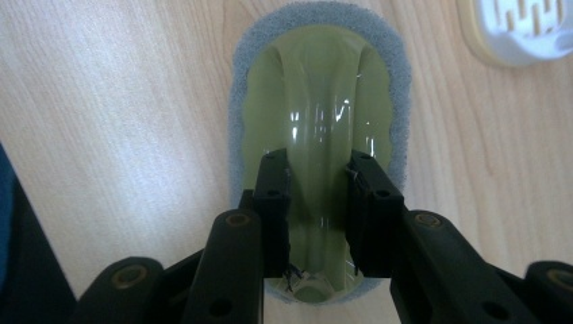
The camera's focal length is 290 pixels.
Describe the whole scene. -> Two black gripper fingers reach in from the bottom of the view around a shiny green scrubber with a grey pad. It rests on a light wood-grain surface. A white slotted item is partly visible at the top right, and something dark blue is at the left edge.
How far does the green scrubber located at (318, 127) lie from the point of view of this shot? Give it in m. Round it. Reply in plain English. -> The z-distance from the camera to the green scrubber located at (318, 127) is 0.09 m.
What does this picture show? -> A black gripper is positioned over a green-handled scrubber with a grey pad on a light wooden surface.
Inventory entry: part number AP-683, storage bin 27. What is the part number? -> AP-683
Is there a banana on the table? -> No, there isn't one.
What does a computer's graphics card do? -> It processes and renders the images shown on the screen.
